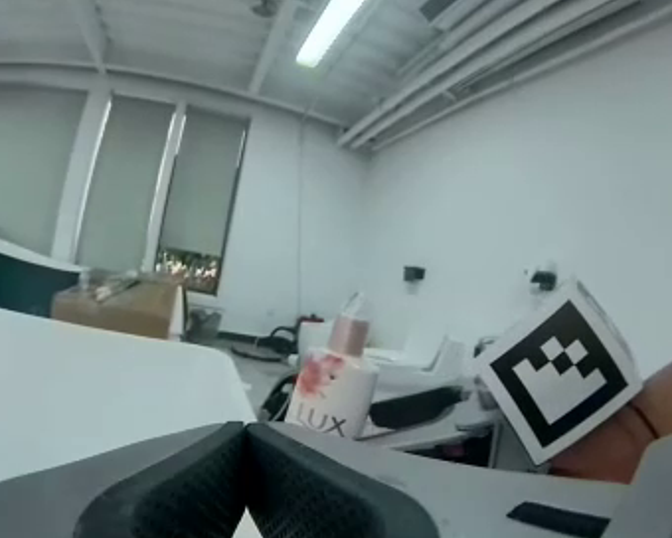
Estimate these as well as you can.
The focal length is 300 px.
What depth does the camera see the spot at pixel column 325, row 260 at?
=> Estimated at 361 centimetres.
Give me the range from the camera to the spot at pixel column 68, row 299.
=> Roughly 128 centimetres.
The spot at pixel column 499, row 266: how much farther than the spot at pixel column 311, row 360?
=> Estimated 198 centimetres.
